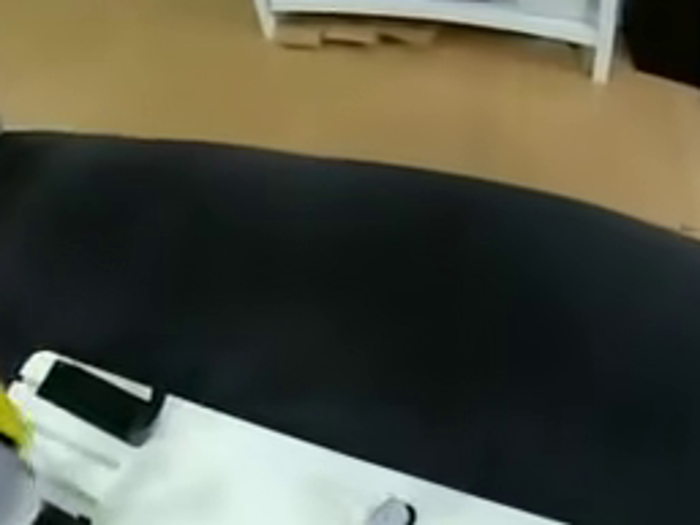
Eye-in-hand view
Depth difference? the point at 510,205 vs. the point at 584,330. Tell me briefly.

Roughly 5.2 cm farther from the camera.

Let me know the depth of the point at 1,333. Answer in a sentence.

It's 28.1 cm away.

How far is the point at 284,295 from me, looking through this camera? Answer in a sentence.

That's 28.9 cm.

